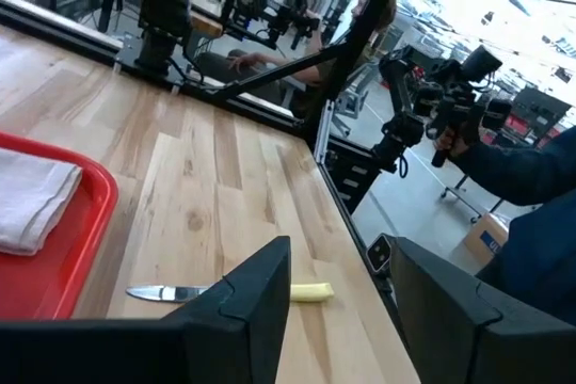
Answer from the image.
Input: In the camera frame, which vertical direction should the end effector take to move away from the tray at <33, 283>: up or down?
Output: Up.
Input: gripper left or right of the white napkin at <25, 185>?
Output: Right.
Input: gripper left or right of the tray at <33, 283>?
Output: Right.
